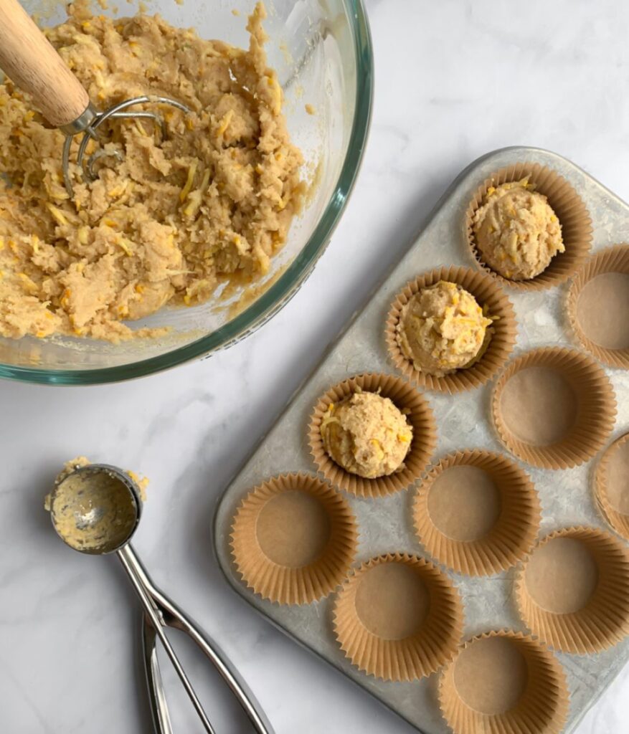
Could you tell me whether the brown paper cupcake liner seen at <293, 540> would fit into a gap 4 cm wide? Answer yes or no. no
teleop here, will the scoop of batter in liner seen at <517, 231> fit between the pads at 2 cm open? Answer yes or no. no
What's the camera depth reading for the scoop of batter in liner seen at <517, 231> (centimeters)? 51.6 cm
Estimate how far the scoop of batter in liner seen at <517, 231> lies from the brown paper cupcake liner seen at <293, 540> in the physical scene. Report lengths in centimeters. 20.2 cm
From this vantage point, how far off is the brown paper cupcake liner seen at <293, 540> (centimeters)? 54.3 cm
